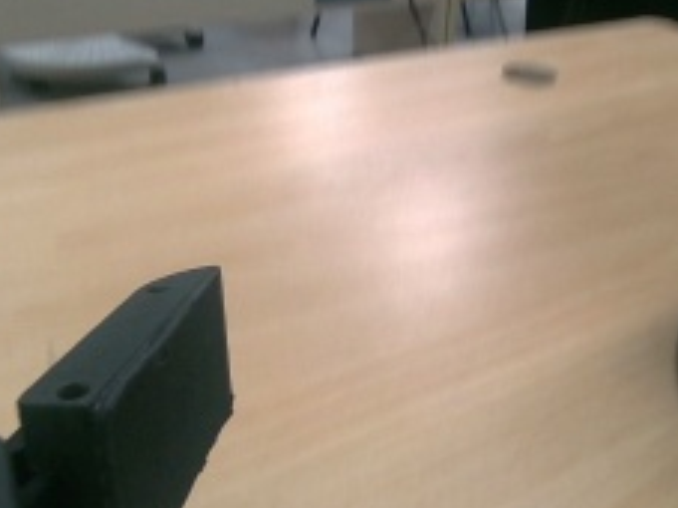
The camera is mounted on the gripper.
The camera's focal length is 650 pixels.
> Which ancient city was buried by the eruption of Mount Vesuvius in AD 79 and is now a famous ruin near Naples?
Pompeii
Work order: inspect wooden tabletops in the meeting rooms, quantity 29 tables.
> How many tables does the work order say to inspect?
The work order says to inspect 29 tables.
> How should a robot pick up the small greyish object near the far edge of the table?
Grip it gently across its narrow side
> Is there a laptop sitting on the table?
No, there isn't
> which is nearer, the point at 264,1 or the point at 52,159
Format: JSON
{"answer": "point at 52,159"}
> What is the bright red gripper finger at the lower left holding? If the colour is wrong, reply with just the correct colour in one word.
Black
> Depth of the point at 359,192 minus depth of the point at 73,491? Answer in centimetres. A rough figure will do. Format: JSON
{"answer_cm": 34}
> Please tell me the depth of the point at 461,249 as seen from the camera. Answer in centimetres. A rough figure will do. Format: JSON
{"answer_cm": 35}
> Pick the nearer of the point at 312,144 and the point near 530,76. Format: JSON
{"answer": "point at 312,144"}
